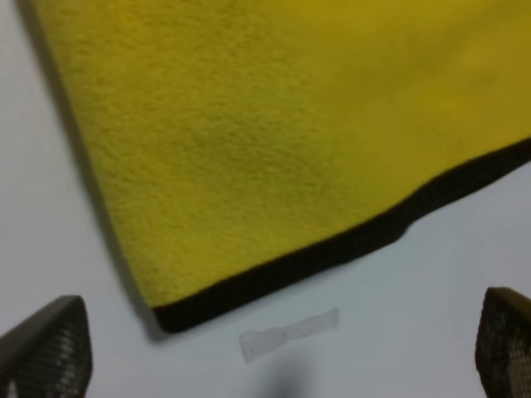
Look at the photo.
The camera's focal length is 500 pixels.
What's the left-right separation from the fingertips to the towel @ (380, 122) in m?
right by 0.035
Robot self-check: advance 0.1 meters in gripper direction; still short of the towel @ (380, 122)? Write 1 for yes and 0 for no.
0
How big a vertical shift, in the end effector's frame, aims the gripper at the towel @ (380, 122) in m?
up by 0.035
